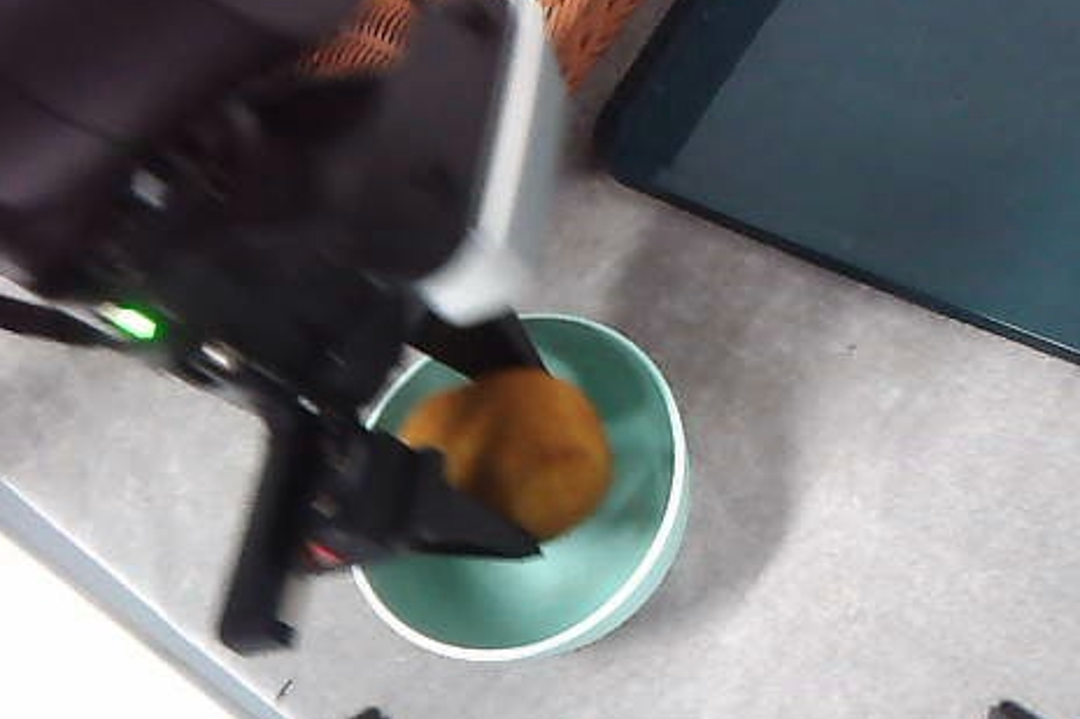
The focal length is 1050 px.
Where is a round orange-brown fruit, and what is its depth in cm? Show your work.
Pixel: (517, 433)
Endpoints: (444, 391), (605, 492)
Size in the image = sqrt((605 - 444)^2 + (492 - 391)^2) = 190 px
True size ≈ 6.0 cm
Depth = focal length * true size / size in the image = 1050 * 6.0 / 190 = 33.2 cm
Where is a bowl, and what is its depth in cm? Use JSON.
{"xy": [475, 608], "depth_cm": 34.8}
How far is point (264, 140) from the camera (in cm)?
21.4
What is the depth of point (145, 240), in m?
0.209
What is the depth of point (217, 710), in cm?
40.1
